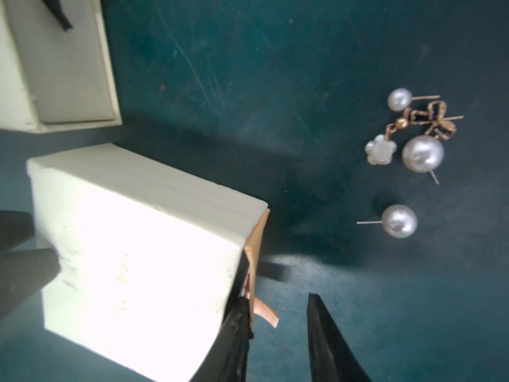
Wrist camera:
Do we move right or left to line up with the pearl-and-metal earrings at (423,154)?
Should be right.
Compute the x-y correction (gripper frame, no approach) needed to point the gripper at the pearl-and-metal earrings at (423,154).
Move 0.060 m right and 0.061 m up.
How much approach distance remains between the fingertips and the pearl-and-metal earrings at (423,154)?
0.020 m forward.
